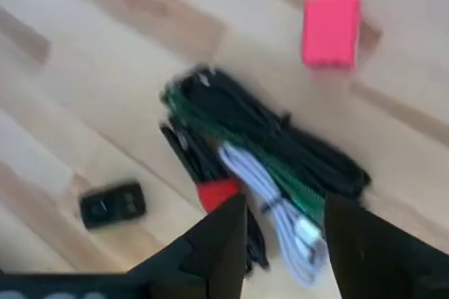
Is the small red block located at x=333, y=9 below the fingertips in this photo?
no

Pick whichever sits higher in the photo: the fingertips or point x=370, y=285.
the fingertips

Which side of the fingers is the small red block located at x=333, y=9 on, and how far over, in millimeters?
right by 35 millimeters

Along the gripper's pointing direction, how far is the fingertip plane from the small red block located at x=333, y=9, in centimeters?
12.4 centimeters

